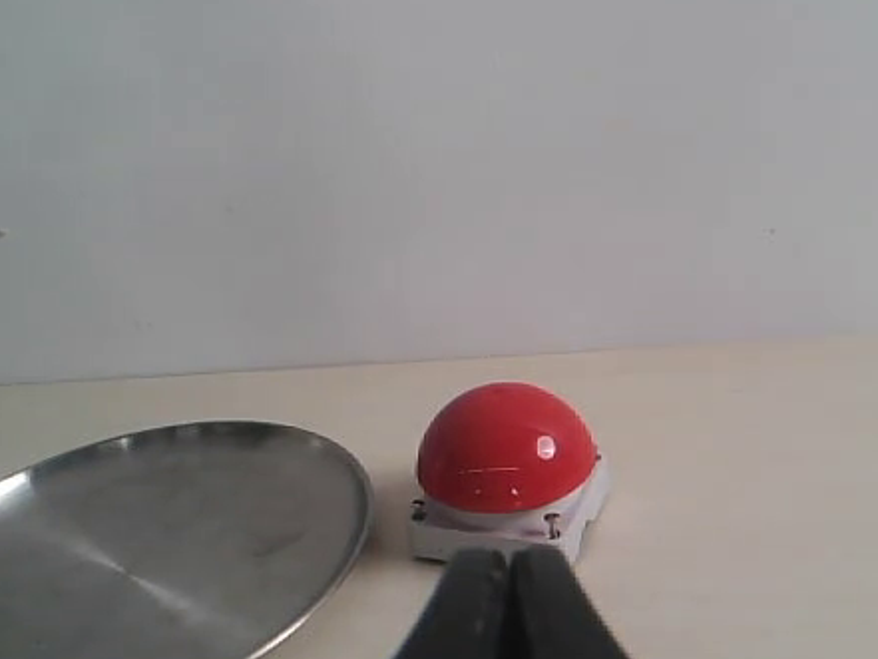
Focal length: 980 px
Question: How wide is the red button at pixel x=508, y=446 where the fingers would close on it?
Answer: 8.6 cm

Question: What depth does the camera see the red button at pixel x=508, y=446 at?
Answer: 46.5 cm

